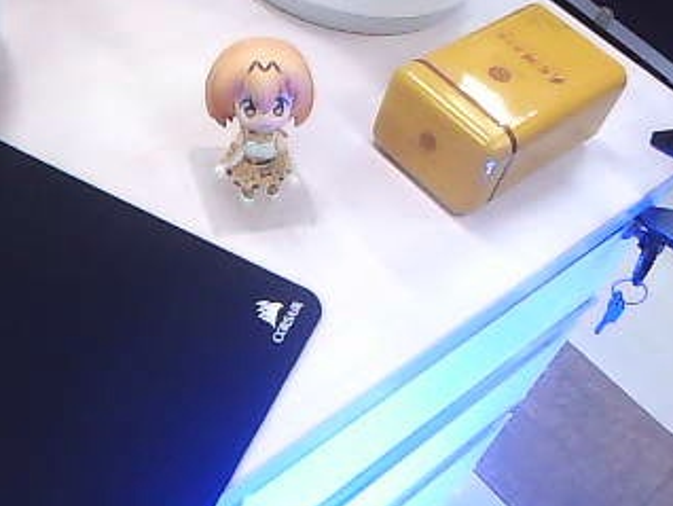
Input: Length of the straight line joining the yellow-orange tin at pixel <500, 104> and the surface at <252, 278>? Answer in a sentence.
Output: The direct distance between the yellow-orange tin at pixel <500, 104> and the surface at <252, 278> works out to 17.4 cm.
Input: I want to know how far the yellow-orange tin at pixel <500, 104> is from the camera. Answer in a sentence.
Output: From the lens, the yellow-orange tin at pixel <500, 104> is about 55.2 cm away.
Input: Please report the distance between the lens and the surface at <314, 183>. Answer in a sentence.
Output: The estimated depth of the surface at <314, 183> from the camera is 56.3 cm.
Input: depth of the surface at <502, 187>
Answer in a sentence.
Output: The surface at <502, 187> lies at roughly 57.8 cm from the camera.
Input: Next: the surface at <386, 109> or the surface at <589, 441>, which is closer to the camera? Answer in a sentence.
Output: Between the surface at <386, 109> and the surface at <589, 441>, the lens is nearest to the surface at <386, 109>.
